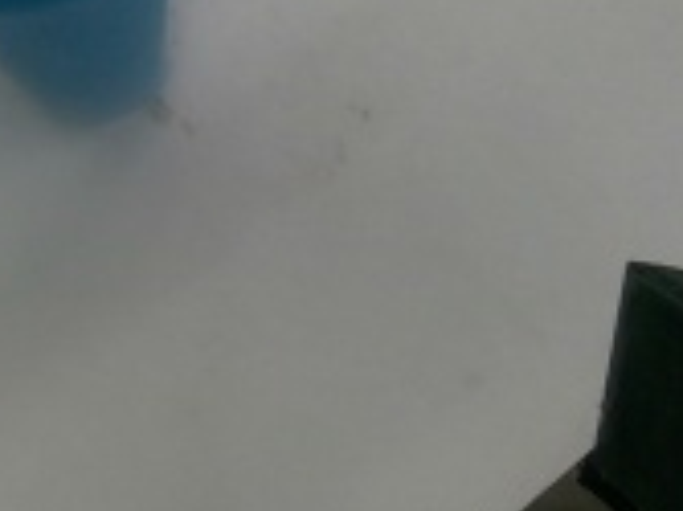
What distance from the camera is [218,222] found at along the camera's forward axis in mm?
264

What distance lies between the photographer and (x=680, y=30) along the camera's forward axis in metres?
0.290

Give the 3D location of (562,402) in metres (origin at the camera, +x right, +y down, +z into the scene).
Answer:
(0.064, 0.044, 0.287)

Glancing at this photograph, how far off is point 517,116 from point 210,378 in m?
0.121

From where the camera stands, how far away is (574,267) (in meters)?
0.286

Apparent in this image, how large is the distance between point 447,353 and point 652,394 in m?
0.180

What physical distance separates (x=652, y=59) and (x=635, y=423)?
21.0 cm

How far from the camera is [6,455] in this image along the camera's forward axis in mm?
254

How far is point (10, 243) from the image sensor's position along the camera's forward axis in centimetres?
25.2

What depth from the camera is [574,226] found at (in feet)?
0.937

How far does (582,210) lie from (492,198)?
0.027 m

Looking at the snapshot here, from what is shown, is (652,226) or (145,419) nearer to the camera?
(145,419)

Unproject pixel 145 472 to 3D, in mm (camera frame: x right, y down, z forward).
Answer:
(-59, 65, 262)

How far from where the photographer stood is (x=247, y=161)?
26.5cm

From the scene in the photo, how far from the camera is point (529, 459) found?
0.937ft

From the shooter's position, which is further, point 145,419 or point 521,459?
point 521,459

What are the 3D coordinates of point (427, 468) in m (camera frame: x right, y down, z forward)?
(0.024, 0.064, 0.279)

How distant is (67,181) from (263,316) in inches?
2.81

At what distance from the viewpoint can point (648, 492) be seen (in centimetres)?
10.1

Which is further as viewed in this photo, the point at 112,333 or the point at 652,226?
the point at 652,226

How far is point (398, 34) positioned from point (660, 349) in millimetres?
191
